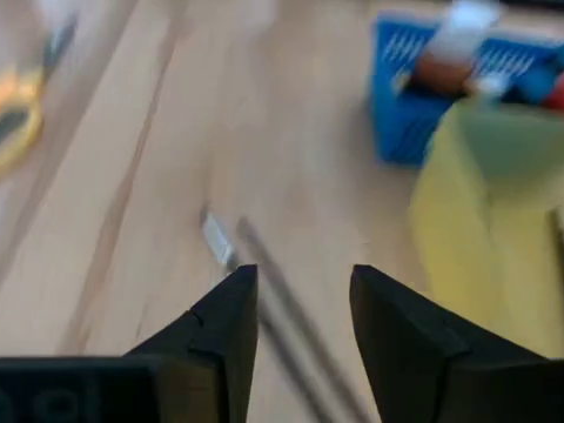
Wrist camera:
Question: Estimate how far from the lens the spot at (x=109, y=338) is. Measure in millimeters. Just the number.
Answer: 174

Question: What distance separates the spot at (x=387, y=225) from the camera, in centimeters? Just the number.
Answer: 24.5

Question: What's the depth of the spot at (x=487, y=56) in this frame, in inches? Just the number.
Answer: 12.3

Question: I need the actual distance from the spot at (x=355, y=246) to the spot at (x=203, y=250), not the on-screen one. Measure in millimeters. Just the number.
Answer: 89

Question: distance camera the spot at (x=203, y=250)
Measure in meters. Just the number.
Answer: 0.212

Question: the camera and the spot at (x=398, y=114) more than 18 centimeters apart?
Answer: yes

